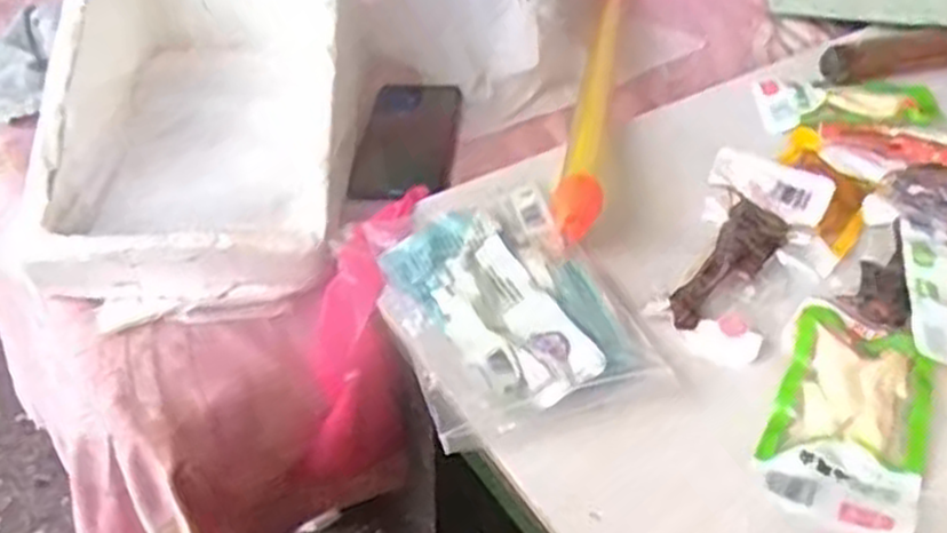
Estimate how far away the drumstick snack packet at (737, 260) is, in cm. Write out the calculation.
Edge pixels: (797, 169), (706, 360)
Actual size: about 13.8 cm
Apparent size = sqrt((797 - 706)^2 + (360 - 169)^2) = 212 px
Focal length: about 900 px
Depth = focal length * actual size / apparent size = 900 * 13.8 / 212 = 58.6 cm
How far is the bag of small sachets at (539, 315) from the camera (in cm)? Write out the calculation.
Edge pixels: (458, 208), (558, 418)
Actual size: about 14.3 cm
Apparent size = sqrt((558 - 458)^2 + (418 - 208)^2) = 233 px
Depth = focal length * actual size / apparent size = 900 * 14.3 / 233 = 55.2 cm
